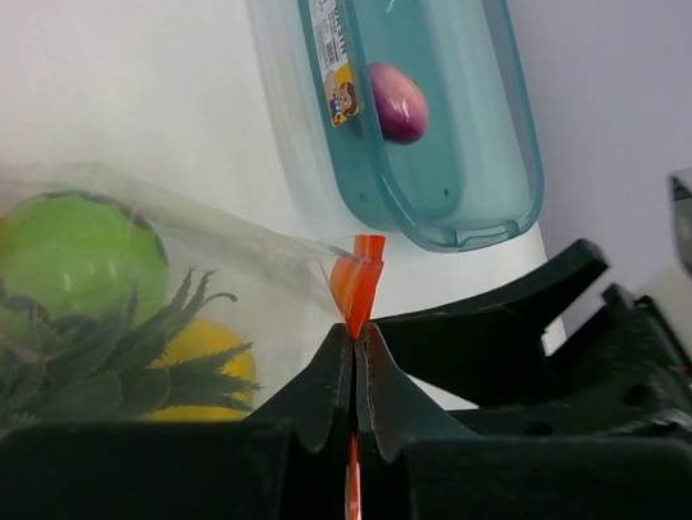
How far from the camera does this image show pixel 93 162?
324mm

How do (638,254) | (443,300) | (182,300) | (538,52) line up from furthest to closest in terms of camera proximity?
(538,52) > (638,254) > (443,300) > (182,300)

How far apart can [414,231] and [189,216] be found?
169 millimetres

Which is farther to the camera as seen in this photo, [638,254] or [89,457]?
[638,254]

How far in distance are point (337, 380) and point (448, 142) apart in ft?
1.69

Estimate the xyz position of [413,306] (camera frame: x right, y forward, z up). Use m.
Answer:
(0.066, 0.491, -0.046)

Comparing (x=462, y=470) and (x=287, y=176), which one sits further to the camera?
(x=287, y=176)

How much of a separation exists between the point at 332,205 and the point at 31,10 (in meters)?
0.25

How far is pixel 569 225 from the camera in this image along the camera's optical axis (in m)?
0.68

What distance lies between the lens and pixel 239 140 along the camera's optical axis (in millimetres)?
398

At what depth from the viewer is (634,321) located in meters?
0.19

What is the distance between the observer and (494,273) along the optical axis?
1.931 feet

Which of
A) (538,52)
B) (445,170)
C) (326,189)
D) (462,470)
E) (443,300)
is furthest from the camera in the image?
(538,52)

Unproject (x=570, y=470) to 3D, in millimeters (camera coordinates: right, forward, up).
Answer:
(14, 31, -13)

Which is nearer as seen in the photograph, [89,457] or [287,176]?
[89,457]

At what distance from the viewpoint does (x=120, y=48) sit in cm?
34.9

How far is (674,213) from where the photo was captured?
0.19 metres

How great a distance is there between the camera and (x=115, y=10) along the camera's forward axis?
35.1 cm

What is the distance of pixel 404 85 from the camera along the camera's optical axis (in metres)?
0.44

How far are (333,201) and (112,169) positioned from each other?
186 millimetres

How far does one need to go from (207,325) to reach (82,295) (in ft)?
0.26

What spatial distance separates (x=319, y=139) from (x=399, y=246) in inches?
5.02

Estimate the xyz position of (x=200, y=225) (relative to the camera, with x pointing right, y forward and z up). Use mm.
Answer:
(-103, 354, 24)
